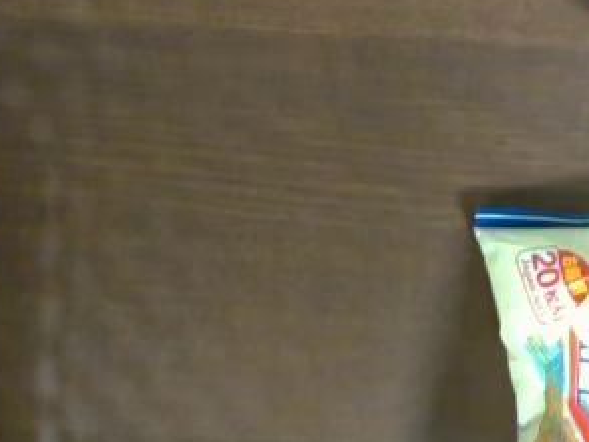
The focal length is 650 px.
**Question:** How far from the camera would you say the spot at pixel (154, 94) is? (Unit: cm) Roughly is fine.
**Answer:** 38 cm.

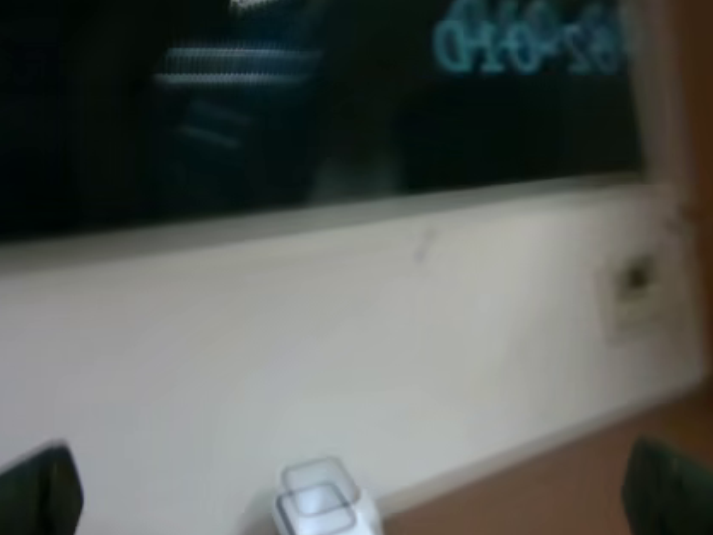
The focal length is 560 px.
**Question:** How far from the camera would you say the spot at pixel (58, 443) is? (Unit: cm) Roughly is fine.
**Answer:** 58 cm.

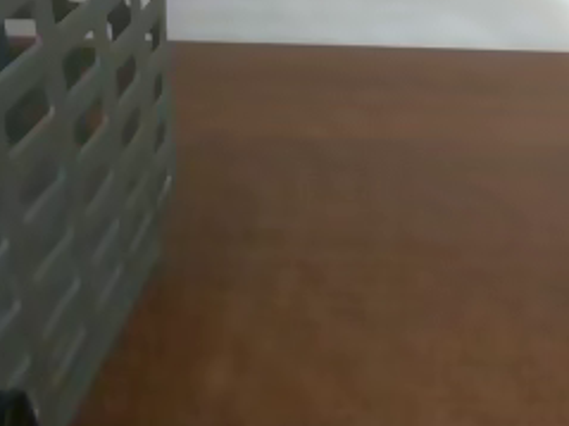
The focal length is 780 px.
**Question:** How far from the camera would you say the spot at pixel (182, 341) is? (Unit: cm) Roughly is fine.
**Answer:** 37 cm.

